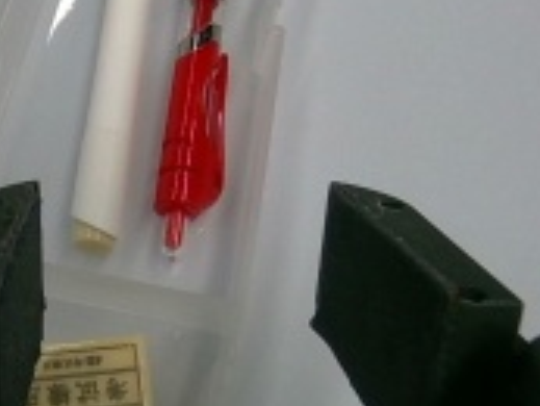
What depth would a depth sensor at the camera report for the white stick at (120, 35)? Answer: 7.0 inches
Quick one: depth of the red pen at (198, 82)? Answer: 6.9 inches
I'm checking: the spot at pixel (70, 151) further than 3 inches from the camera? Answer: yes
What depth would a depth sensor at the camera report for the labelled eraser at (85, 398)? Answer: 5.3 inches
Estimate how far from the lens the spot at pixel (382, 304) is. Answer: 3.5 inches
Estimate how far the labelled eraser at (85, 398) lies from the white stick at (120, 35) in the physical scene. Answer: 3.8 inches
